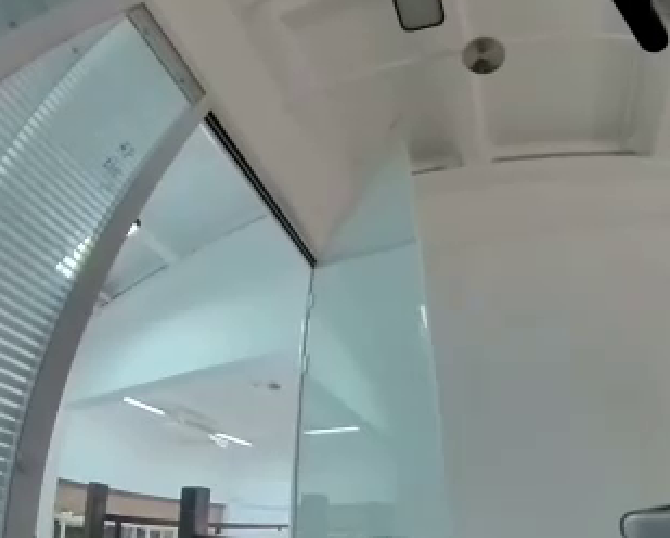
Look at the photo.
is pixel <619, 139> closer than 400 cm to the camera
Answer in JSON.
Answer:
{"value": true}
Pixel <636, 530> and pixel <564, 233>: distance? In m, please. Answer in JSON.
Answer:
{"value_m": 1.969}
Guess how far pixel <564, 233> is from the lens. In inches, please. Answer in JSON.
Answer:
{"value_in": 66.1}
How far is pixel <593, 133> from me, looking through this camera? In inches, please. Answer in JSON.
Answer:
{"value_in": 86.2}
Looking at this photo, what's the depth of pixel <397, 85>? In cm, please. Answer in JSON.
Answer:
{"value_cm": 234.2}
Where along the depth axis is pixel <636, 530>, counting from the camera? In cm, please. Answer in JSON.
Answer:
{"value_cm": 11.2}
